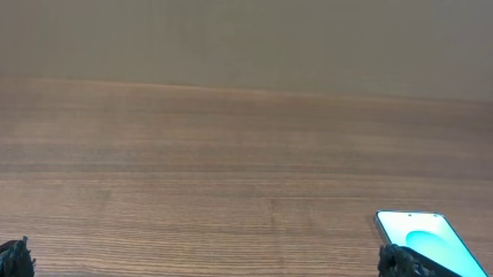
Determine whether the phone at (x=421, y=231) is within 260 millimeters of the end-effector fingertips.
no

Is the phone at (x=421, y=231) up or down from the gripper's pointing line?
down

